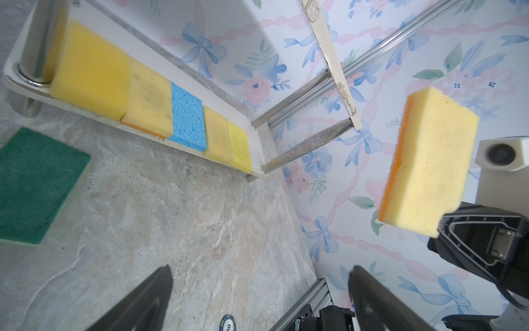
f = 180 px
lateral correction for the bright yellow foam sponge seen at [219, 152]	left by 3.3 in
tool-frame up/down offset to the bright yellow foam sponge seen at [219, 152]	down by 2.3 in
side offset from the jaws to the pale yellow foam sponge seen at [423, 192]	right by 5.7 in
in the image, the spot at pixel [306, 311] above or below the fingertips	below
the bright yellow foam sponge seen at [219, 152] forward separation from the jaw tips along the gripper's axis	12.2 in
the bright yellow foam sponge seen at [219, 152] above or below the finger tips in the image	above
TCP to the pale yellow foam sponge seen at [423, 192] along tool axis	2.9 in
